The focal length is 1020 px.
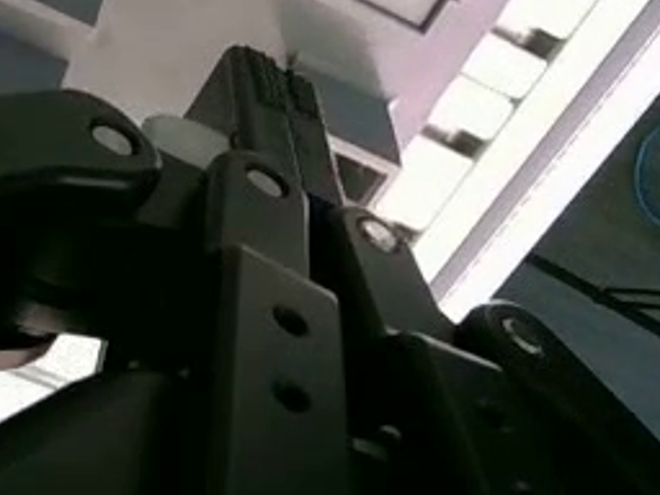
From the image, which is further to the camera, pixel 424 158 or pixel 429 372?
pixel 424 158

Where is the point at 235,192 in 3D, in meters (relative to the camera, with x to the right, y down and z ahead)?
(-0.011, -0.006, 0.116)

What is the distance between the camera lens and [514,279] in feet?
4.753

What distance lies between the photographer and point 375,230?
0.132 m

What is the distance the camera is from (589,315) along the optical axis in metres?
1.490

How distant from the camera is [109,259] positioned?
0.110 m

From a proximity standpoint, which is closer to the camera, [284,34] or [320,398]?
[320,398]

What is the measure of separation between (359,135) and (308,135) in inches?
5.52

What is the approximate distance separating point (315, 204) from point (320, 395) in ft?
0.159

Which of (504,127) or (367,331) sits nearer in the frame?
(367,331)

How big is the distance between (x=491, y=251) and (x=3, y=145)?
277mm

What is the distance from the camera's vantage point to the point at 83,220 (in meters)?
0.108

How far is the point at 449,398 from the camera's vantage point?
9.7 centimetres

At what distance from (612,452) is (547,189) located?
0.806 ft

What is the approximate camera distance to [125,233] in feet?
0.362

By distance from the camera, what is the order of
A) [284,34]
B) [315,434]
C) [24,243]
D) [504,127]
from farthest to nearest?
1. [504,127]
2. [284,34]
3. [24,243]
4. [315,434]

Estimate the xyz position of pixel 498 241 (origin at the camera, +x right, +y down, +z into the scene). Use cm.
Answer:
(5.6, -0.3, 36.1)

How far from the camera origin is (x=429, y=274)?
0.366 meters

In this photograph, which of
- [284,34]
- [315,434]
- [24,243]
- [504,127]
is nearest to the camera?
[315,434]

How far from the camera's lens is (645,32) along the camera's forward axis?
1.051ft

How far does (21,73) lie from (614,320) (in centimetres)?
131.4

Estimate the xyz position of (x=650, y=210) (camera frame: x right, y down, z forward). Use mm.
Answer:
(411, -51, 1395)
